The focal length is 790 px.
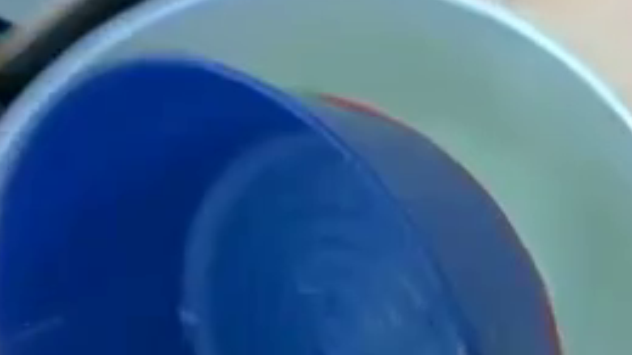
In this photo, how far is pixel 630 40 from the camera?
0.633ft

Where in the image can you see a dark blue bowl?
(224, 283)

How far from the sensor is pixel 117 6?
0.23 m

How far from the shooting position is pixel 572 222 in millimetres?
176

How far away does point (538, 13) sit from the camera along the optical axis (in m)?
0.20

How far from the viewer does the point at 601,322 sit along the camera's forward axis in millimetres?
165
